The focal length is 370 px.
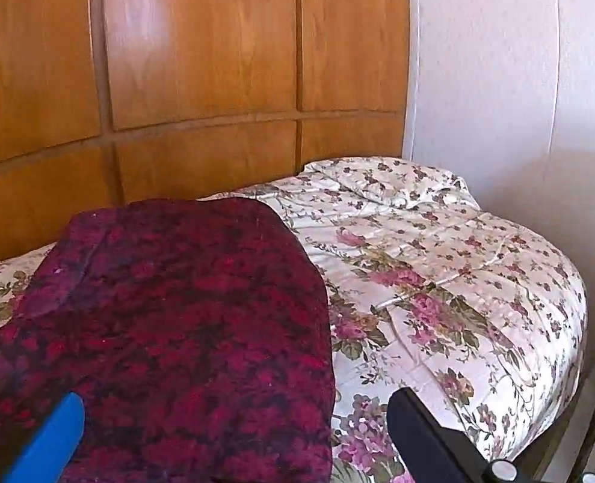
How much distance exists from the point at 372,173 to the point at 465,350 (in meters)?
0.466

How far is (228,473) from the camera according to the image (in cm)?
13.8

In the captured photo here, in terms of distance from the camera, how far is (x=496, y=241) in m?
0.581

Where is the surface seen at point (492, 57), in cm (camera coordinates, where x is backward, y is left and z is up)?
(-76.2, -50.9, 47.3)

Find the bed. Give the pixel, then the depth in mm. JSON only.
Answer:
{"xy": [444, 272], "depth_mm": 467}

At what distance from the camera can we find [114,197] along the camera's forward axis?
1.924 ft

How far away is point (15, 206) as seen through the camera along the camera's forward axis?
0.472 meters

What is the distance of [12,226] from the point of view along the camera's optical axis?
478 mm

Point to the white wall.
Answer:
(535, 68)

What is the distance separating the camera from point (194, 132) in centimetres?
63.9

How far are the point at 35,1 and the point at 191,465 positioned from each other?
25.07 inches

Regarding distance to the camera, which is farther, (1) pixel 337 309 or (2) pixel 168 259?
(1) pixel 337 309

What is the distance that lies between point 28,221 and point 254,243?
0.479 meters

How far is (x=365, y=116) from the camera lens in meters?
0.898

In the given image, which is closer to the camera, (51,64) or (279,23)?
(51,64)

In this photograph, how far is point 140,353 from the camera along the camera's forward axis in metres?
0.158

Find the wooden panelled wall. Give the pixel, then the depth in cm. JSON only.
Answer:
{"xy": [126, 38], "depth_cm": 49.4}

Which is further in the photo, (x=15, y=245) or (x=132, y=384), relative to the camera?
(x=15, y=245)

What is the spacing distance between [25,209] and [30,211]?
0.036 ft

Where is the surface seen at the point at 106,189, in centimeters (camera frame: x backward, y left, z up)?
(-57.2, 32.2, 9.8)
